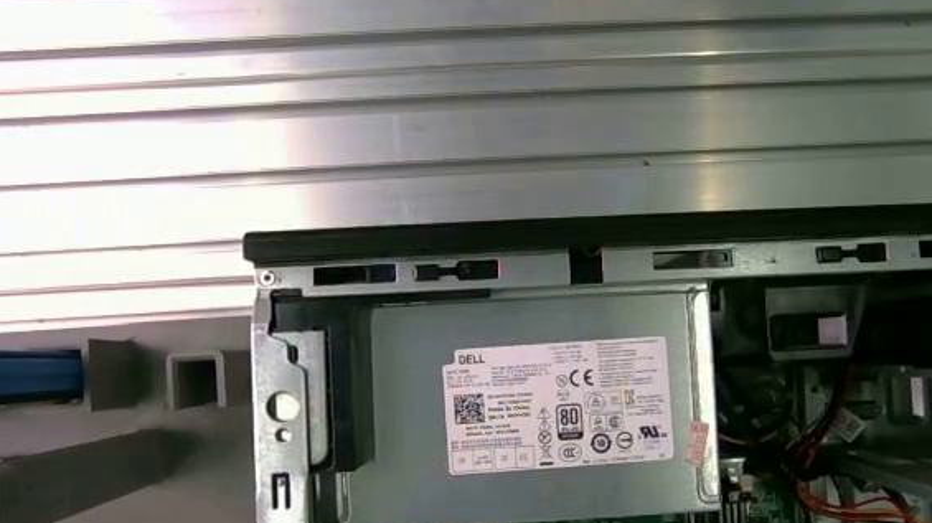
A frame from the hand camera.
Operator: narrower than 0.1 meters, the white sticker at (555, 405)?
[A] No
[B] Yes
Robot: [B] Yes
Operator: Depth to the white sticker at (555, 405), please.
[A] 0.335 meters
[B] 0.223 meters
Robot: [B] 0.223 meters
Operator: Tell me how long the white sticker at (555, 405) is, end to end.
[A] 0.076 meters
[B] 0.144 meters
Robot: [A] 0.076 meters
